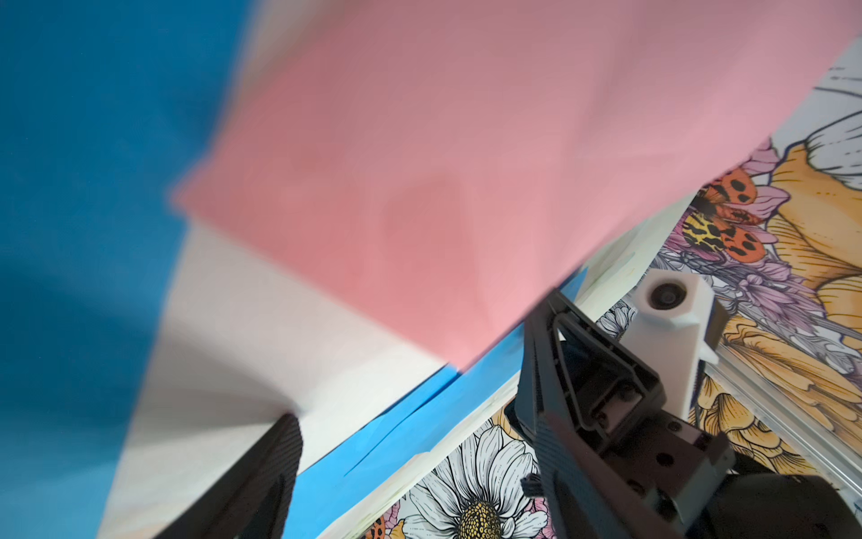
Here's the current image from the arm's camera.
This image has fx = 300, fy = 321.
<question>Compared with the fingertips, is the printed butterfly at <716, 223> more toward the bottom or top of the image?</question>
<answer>The printed butterfly at <716, 223> is closer to the top edge than the fingertips.</answer>
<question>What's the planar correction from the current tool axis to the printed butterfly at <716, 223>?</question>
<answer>Aligning the claw with the printed butterfly at <716, 223> in the gripper frame takes 30.7 centimetres to the right and 2.1 centimetres down.</answer>
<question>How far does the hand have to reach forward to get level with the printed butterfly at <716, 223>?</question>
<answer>Along the gripper's pointing direction, the printed butterfly at <716, 223> lies ahead of the fingertips by 23.4 centimetres.</answer>
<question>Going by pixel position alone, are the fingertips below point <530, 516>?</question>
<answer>No.</answer>
